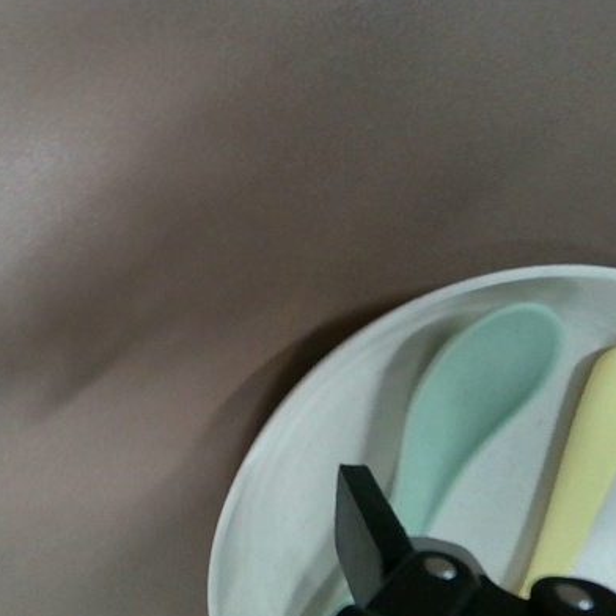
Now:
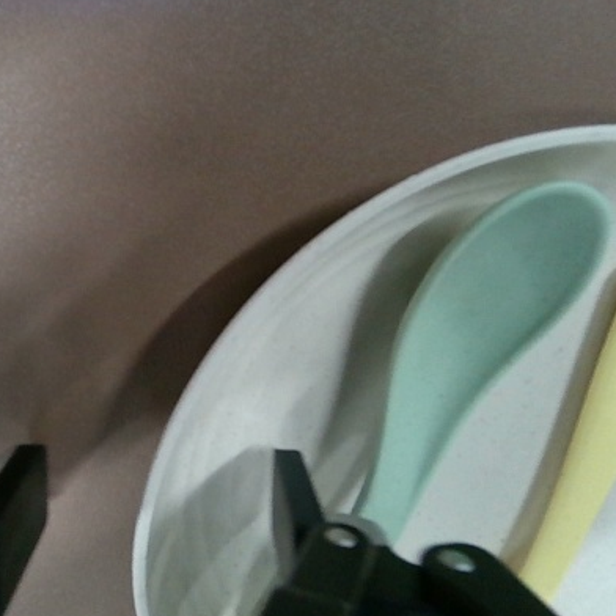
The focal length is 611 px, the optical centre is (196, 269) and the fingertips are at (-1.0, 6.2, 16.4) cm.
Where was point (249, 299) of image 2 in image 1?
[299, 376]
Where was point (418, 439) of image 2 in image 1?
[426, 489]
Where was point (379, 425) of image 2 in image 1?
[394, 475]
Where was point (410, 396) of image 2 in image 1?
[419, 455]
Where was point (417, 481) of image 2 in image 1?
[425, 521]
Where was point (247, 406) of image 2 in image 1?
[294, 458]
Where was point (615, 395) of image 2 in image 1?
[585, 458]
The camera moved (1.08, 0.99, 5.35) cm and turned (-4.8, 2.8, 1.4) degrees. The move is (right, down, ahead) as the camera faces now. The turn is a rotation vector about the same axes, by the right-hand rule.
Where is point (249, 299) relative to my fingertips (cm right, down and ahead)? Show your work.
In image 1: (299, 376)
Lens distortion: small
With the camera's turn undone = (299, 376) rotated by (4.8, -2.8, -1.4) degrees = (269, 321)
Disparity in y = 321 − 299 = 22 px
Pixels from centre = 321 − 269 = 52 px
Depth = (focal length × move down − pixels from centre × move ahead) ÷ disparity = (611 × 0.99 − 52 × 5.35) ÷ 22 = (604.89 − 278.2) ÷ 22 = 326.69 ÷ 22 = 14.8 cm
Right of the camera = (x − centre x) × depth ÷ focal length = (249 − 196) × 14.8 ÷ 611 = 1.3 cm
Down from the camera = (y − centre y) × depth ÷ focal length = (299 − 269) × 14.8 ÷ 611 = 0.7 cm
From the fingertips = (right, down, depth) − fingertips = (1.3, 0.7, 14.8) − (-1.0, 6.2, 16.4) = (2.3, -5.5, -1.6) cm
If I closed now, would that point be between the fingertips? no
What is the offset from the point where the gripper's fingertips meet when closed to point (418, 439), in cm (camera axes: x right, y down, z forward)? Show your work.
In image 1: (426, 489)
Lens distortion: small
With the camera's turn undone = (426, 489) rotated by (4.8, -2.8, -1.4) degrees = (392, 425)
Disparity in x = 392 − 418 = -26 px
Pixels from centre = 392 − 196 = 196 px
Depth = (focal length × move right − pixels from centre × move ahead) ÷ disparity = (611 × 1.08 − 196 × 5.35) ÷ (-26) = (659.88 − 1048.6) ÷ (-26) = -388.72 ÷ (-26) = 15.0 cm
Right of the camera = (x − centre x) × depth ÷ focal length = (418 − 196) × 15.0 ÷ 611 = 5.5 cm
Down from the camera = (y − centre y) × depth ÷ focal length = (439 − 269) × 15.0 ÷ 611 = 4.2 cm
From the fingertips = (right, down, depth) − fingertips = (5.5, 4.2, 15.0) − (-1.0, 6.2, 16.4) = (6.5, -2.0, -1.4) cm
If I closed now, would that point be between the fingertips? no
